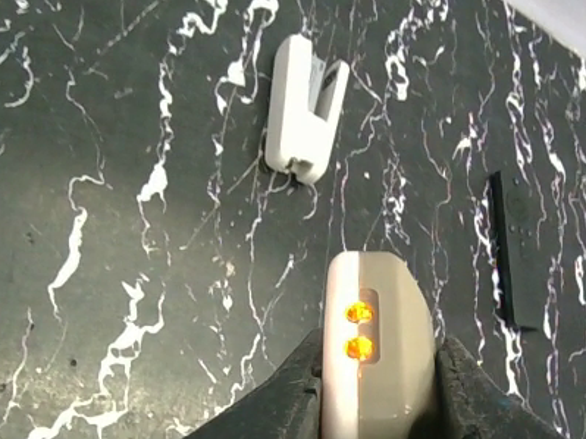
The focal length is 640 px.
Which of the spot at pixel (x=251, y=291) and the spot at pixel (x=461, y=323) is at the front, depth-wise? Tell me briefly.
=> I'd say the spot at pixel (x=251, y=291).
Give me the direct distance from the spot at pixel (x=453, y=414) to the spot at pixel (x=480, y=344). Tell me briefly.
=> approx 43.7 cm
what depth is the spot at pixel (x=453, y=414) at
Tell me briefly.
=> Approximately 9.4 cm.
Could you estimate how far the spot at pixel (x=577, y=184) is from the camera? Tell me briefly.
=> It's about 65.6 cm away.
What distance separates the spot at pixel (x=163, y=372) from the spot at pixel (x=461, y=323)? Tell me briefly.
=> Around 24.7 cm, point to point.
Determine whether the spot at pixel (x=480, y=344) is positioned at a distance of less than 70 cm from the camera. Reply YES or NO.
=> YES
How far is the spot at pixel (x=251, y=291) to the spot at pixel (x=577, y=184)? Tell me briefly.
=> Close to 42.1 cm.
